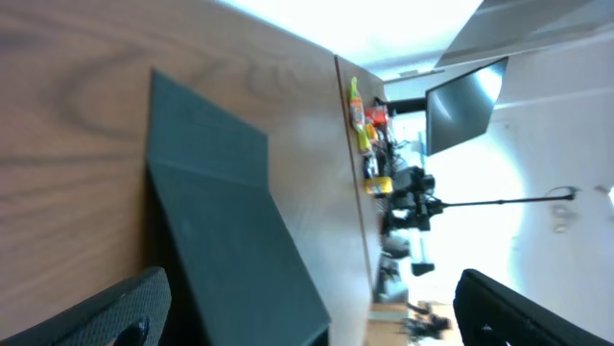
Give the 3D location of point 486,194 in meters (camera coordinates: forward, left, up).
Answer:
(3.546, -2.028, -0.241)

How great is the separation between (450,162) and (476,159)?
27.8 centimetres

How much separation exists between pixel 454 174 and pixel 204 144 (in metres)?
3.81

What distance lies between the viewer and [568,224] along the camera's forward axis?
3.42 meters

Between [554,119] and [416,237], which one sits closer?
[416,237]

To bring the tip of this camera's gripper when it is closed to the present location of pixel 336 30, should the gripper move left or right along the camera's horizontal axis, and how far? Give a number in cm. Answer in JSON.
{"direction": "right", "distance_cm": 6.0}

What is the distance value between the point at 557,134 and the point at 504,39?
169.0 cm

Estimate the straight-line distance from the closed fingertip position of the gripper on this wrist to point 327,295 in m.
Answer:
0.57

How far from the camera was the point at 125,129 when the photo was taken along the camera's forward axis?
22.4cm

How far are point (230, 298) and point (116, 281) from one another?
7.8 cm

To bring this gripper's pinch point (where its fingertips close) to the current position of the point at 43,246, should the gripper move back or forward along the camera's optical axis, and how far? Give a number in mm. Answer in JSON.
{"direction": "forward", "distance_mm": 73}

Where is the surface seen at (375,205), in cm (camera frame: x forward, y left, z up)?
(140.3, -29.6, -14.2)

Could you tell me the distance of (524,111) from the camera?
3338 millimetres

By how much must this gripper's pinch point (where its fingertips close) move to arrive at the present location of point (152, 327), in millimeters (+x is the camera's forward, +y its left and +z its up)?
(-7, 44, -10)

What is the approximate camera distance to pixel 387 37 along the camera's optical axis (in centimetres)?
91.5

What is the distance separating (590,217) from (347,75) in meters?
3.78

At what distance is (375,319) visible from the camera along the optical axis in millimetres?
2792

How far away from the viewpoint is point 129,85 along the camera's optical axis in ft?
0.76

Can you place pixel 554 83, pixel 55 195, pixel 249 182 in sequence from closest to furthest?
pixel 55 195
pixel 249 182
pixel 554 83

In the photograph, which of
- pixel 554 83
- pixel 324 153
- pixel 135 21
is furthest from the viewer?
pixel 554 83

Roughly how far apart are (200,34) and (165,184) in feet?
0.55

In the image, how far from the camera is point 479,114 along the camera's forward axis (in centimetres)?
164.5

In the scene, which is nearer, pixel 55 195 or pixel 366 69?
pixel 55 195

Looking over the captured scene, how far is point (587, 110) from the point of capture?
3160 mm

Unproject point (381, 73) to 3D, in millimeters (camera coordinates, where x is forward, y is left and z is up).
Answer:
(1967, -453, 631)

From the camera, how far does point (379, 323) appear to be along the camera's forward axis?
8.966ft

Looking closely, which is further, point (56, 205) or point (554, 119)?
point (554, 119)
